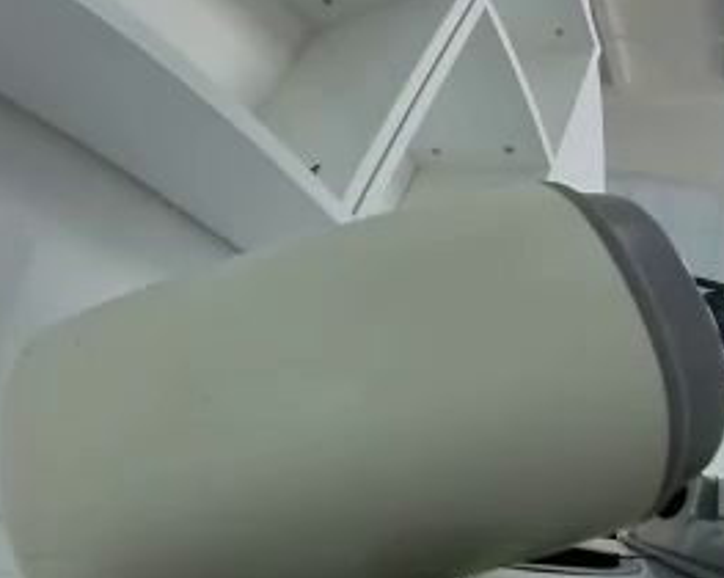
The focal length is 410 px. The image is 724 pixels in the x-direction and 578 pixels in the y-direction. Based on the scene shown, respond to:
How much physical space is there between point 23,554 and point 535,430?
0.106 meters

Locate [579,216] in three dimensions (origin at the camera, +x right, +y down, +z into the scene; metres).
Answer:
(0.044, -0.017, 0.083)

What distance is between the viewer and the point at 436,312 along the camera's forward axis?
0.072 meters

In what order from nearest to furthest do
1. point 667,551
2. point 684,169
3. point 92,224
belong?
1. point 667,551
2. point 92,224
3. point 684,169

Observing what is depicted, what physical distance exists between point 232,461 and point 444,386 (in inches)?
1.49

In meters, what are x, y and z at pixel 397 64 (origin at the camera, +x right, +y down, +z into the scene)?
(0.035, -0.215, 0.398)

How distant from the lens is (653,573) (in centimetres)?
9.7

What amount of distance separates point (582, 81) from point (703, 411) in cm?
76.0

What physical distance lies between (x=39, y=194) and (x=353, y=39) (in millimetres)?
380

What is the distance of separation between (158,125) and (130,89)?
40 millimetres

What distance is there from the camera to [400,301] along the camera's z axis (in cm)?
7.3

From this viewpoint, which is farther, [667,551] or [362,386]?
[667,551]

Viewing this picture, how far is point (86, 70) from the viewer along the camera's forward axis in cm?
24.6

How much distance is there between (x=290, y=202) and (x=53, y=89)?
8.49 inches

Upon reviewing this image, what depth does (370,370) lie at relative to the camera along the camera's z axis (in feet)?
0.222

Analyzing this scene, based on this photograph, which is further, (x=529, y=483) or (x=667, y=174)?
(x=667, y=174)

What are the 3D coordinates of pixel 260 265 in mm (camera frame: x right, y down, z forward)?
(-20, -5, 83)

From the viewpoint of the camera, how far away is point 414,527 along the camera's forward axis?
0.209 ft

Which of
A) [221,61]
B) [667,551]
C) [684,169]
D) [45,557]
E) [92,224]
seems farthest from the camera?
[684,169]

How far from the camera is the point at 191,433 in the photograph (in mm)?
63

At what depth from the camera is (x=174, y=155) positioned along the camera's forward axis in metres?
0.337

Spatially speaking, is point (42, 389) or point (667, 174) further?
point (667, 174)

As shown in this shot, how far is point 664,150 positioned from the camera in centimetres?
409.0
